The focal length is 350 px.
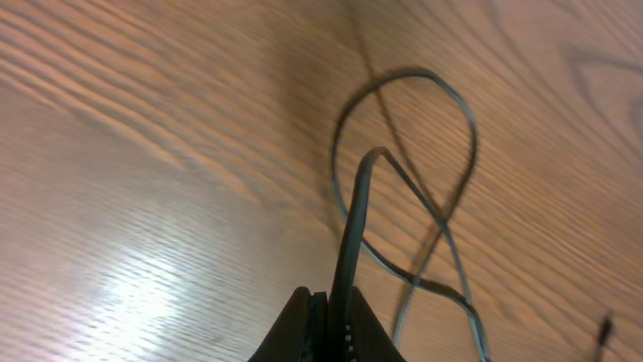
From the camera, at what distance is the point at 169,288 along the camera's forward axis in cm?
25.3

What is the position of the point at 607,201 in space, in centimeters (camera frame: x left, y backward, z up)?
(-29.0, -34.1, -2.0)

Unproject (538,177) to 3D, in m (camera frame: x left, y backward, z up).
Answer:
(-0.205, -0.320, 0.003)

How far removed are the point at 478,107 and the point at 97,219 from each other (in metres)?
0.31

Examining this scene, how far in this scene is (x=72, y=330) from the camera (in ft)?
0.79

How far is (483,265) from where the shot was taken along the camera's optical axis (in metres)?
0.31

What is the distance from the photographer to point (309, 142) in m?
0.27

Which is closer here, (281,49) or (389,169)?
(281,49)

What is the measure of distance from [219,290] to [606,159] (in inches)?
15.18

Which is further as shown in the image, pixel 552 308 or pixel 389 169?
pixel 552 308

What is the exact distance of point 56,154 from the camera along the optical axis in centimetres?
23.2

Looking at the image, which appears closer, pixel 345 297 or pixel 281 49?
pixel 345 297

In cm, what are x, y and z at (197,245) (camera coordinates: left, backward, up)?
(9.2, -25.6, -4.8)

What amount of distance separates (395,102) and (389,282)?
0.498 ft

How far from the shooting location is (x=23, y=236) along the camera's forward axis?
231 millimetres

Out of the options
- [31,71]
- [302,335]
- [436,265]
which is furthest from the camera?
[436,265]

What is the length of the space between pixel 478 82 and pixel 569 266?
0.21 metres

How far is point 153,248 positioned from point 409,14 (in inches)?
10.60

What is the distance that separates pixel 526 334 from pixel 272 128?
1.023 ft

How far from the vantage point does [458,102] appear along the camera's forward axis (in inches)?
11.65

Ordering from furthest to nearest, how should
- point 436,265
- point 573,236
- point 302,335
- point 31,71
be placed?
point 573,236, point 436,265, point 31,71, point 302,335

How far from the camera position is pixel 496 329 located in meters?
0.32

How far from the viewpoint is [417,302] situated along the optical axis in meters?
0.30
